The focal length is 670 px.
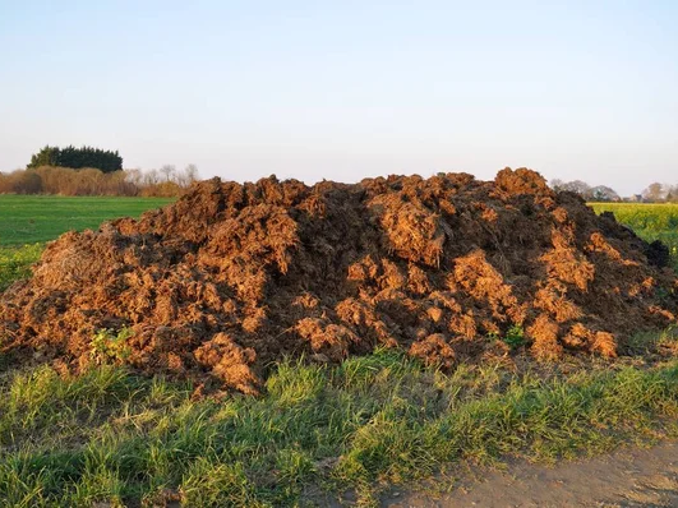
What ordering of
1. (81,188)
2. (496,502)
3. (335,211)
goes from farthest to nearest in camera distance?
(81,188)
(335,211)
(496,502)

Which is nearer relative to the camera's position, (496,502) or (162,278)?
(496,502)

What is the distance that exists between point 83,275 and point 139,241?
72cm

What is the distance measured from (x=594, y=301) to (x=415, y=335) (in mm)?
2763

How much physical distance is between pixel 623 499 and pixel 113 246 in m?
4.96

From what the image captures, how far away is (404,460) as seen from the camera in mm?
4020

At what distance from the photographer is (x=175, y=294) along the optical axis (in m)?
5.96

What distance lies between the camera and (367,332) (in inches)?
237

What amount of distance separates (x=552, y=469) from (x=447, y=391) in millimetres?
1139

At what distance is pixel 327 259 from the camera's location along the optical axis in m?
6.91

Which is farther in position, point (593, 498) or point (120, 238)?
point (120, 238)

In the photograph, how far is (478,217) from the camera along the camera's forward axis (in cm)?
824

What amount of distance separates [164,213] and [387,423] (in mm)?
4184

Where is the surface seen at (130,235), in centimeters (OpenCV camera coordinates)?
(-218, -19, 693)

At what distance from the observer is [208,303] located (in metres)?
5.95

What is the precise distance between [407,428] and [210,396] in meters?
1.45

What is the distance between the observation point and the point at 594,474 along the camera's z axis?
163 inches

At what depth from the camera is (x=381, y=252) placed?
7.30 m

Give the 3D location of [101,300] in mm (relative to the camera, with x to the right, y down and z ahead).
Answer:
(-2145, 421, 5974)

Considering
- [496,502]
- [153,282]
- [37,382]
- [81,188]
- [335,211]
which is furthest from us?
[81,188]

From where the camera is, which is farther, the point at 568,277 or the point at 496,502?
the point at 568,277

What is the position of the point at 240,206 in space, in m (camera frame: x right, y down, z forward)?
(-1.11, -0.54, 7.49)

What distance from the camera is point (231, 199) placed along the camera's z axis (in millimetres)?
7425
